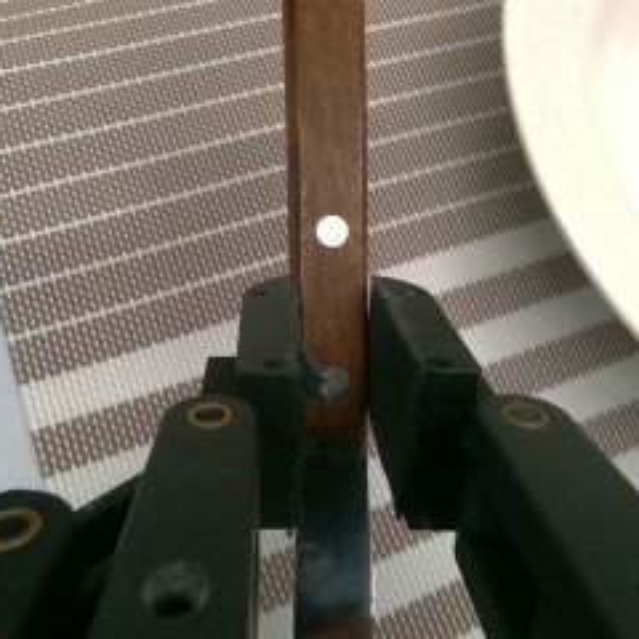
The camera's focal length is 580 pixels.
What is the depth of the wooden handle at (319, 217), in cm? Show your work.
Actual size ≈ 1.3 cm
Opposite edges: (291, 218), (366, 216)
Size in the image = √((366 − 291)² + (218 − 216)²) = 75 px
Distance = focal length × actual size ÷ size in the image = 580 × 1.3 ÷ 75 = 10.1 cm
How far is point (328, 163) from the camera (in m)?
0.098
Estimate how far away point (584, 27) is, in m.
0.158
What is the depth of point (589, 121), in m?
0.147
